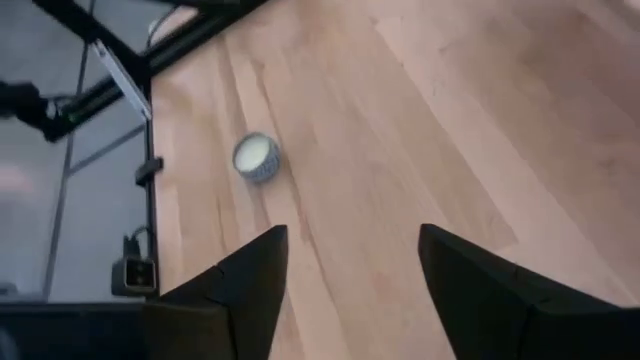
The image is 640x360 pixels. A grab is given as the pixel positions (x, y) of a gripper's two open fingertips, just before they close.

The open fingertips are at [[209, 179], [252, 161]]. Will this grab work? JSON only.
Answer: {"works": false, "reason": "finger_hits_object"}

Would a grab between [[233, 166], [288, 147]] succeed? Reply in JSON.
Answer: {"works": true}

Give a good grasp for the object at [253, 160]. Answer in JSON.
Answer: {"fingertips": [[240, 183], [279, 136]]}

